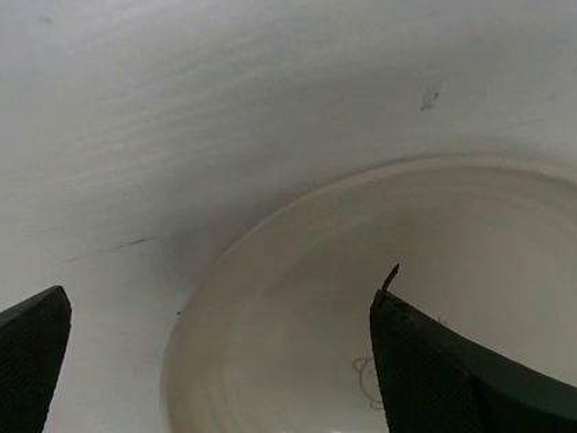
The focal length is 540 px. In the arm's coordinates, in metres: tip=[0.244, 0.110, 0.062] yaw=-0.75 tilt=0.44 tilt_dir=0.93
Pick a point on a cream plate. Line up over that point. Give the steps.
Cream plate: at (331, 331)
Going straight down, the gripper lands at: (232, 225)
Gap right in the picture ~ 0.039 m
Gap up in the picture ~ -0.047 m
Picture right, in the arm's axes = (cos(yaw), sin(yaw)) = (cos(-0.75), sin(-0.75)) = (0.732, -0.682)
Picture up, in the arm's axes = (-sin(yaw), cos(yaw)) = (0.682, 0.732)
Move = gap right * picture right + gap up * picture up = 0.039 * (0.732, -0.682) + (-0.047) * (0.682, 0.732) = (-0.004, -0.061) m
New position = tip + move = (0.244, 0.110) + (-0.004, -0.061) = (0.240, 0.049) m
Distance to move = sqrt((-0.004)**2 + (-0.061)**2) = 0.061 m
Lined up to begin with (within 0.02 m)? 0.061 >= 0.02, so no
